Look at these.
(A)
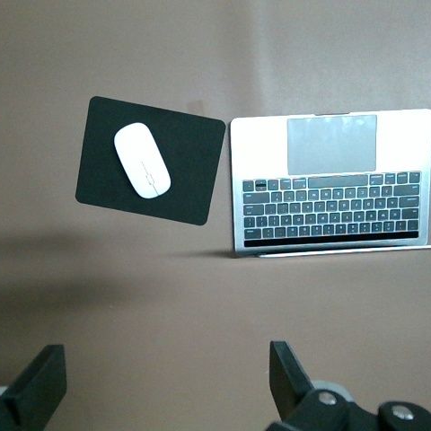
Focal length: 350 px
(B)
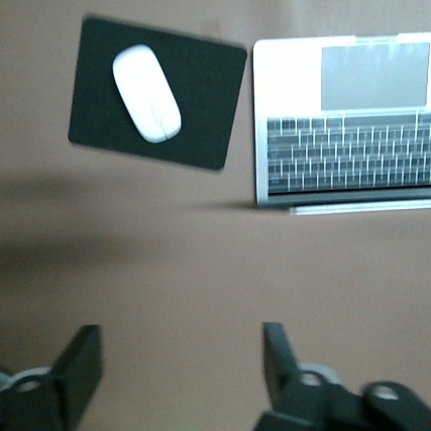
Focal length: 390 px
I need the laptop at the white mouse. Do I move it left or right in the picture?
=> left
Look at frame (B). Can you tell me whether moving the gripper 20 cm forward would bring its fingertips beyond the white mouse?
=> No
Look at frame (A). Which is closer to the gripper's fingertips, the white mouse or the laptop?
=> white mouse
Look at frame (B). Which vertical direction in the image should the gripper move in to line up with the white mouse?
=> up
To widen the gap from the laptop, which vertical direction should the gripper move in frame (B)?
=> down
